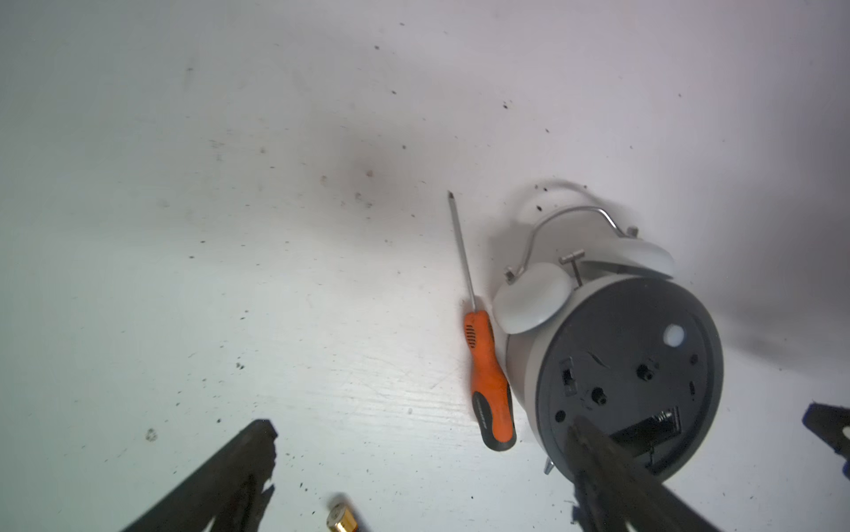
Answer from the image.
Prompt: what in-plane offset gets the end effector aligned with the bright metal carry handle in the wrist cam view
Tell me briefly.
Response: Move 3.6 inches right and 0.8 inches up.

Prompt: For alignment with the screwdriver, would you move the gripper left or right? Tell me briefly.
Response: It's right for the screwdriver.

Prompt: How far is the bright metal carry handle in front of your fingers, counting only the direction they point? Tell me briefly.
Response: Approximately 5.4 inches.

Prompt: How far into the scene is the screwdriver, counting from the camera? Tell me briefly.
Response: That's 7.4 inches.

